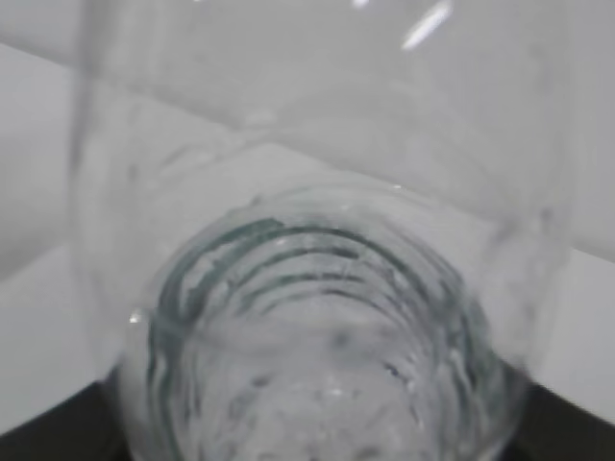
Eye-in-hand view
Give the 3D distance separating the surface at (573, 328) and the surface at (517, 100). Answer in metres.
approx. 0.188 m

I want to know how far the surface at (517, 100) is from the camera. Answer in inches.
approx. 15.7 in

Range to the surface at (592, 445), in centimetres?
approx. 6.1 cm

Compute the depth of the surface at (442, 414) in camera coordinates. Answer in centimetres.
approx. 9.0 cm

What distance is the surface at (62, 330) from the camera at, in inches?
approx. 11.3 in

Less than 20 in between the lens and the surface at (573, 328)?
yes

